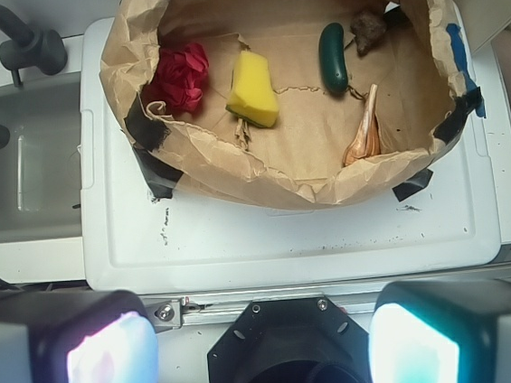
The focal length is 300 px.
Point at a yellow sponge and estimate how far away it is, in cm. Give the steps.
Pixel: (251, 102)
Opposite edges: (249, 121), (263, 57)
Span in the image = √((263 − 249)² + (121 − 57)²) = 66 px
True span ≈ 6.0 cm
Distance = focal length × true span ÷ span in the image = 300 × 6.0 ÷ 66 = 27.3 cm
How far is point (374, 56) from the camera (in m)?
0.299
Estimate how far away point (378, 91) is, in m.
0.295
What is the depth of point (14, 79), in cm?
32.2
